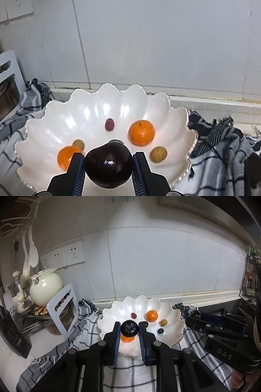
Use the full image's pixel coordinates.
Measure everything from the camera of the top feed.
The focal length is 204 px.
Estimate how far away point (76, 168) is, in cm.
10.3
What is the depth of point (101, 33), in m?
0.390
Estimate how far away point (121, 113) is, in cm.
41.0
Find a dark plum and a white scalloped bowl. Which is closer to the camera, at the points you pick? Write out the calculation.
Dark plum: at (109, 166), depth ≈ 10.8 cm
White scalloped bowl: at (46, 127), depth ≈ 36.8 cm
Depths: 10.8 < 36.8
Closer: dark plum
